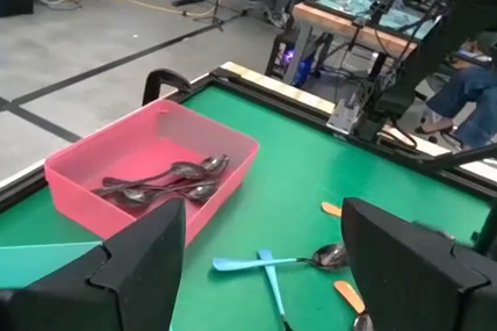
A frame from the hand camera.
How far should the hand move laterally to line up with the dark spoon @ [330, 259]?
0.118 m right
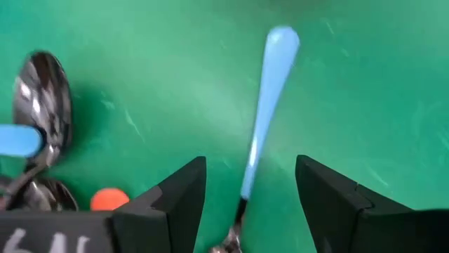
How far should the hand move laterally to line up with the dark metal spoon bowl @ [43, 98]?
0.108 m left
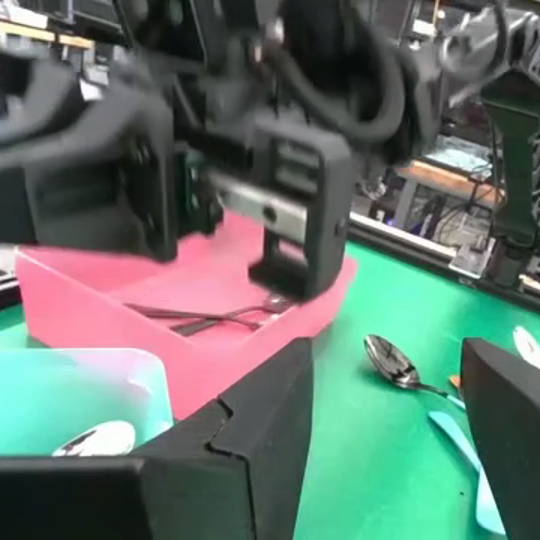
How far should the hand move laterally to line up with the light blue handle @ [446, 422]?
0.074 m right
